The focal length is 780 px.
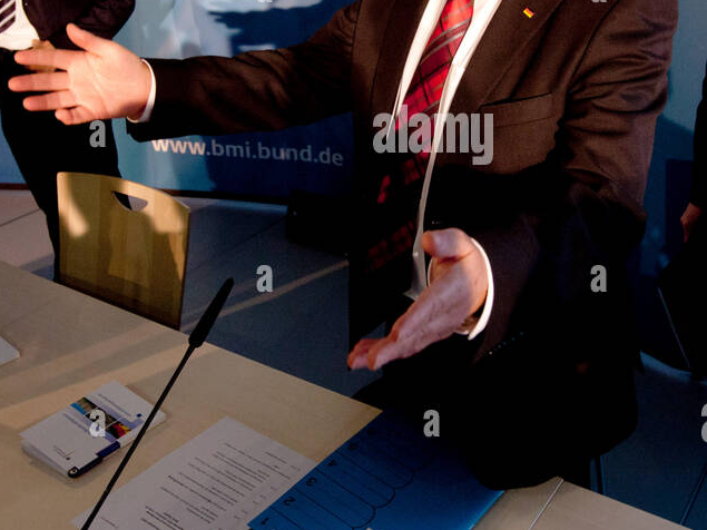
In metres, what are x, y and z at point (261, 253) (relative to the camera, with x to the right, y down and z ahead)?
(-0.47, -0.07, 4.14)

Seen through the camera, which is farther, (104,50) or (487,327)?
(104,50)

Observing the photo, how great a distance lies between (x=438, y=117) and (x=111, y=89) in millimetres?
660

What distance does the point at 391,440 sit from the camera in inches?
56.6

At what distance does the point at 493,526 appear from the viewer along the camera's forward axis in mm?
1286

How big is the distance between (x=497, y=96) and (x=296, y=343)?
6.84ft

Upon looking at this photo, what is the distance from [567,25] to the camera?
1424 millimetres

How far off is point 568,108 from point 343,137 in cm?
282

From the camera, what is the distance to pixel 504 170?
1.48 m

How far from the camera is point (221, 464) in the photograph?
146cm

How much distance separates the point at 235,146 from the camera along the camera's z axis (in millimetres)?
4527

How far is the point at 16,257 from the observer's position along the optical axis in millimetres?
4169

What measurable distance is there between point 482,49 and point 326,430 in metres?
0.79

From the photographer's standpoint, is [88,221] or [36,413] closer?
[36,413]

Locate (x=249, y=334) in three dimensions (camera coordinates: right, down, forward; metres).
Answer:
(-0.43, 0.29, 3.46)

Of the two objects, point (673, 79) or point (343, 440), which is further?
point (673, 79)

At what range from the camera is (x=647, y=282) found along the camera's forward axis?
3.11 metres

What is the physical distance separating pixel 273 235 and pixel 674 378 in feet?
7.20

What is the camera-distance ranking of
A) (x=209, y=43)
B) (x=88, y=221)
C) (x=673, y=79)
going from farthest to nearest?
(x=209, y=43) > (x=673, y=79) > (x=88, y=221)

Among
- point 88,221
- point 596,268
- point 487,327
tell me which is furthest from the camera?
point 88,221

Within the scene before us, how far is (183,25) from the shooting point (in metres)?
4.31

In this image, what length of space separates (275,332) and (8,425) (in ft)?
6.20

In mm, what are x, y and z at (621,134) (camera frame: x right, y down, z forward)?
(499, -242, 1389)
